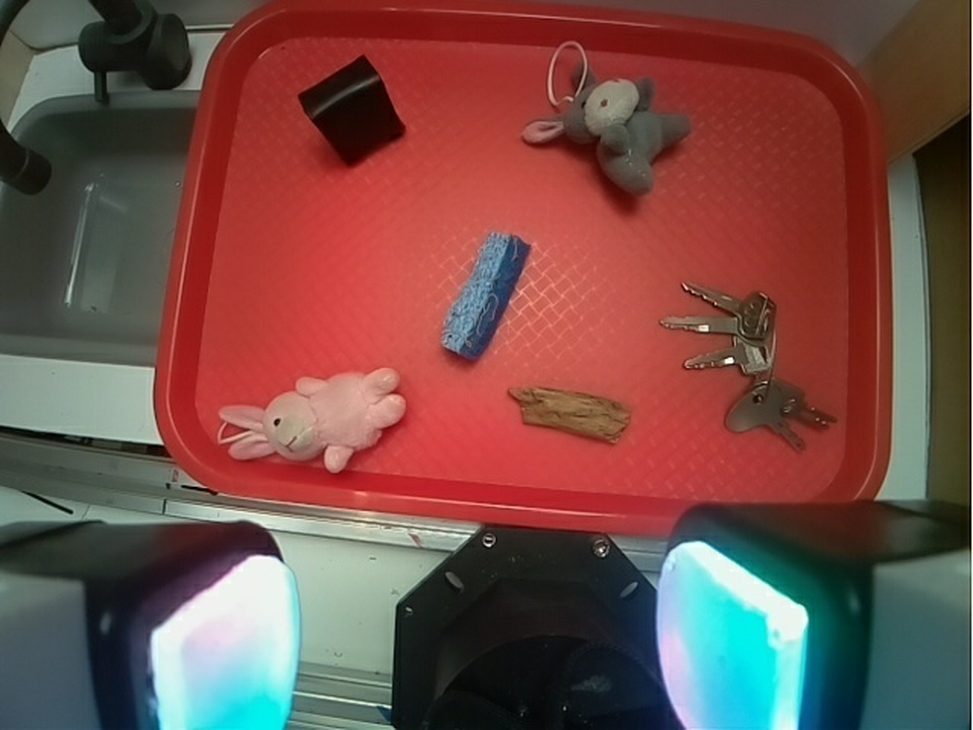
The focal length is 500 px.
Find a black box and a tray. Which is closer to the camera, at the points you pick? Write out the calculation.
Black box: pixel (351, 108), depth ≈ 26.1 cm
Tray: pixel (348, 289), depth ≈ 29.2 cm
Comparison: 26.1 < 29.2
Closer: black box
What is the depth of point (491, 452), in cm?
28.0
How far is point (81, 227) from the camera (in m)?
0.31
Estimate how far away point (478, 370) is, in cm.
28.5
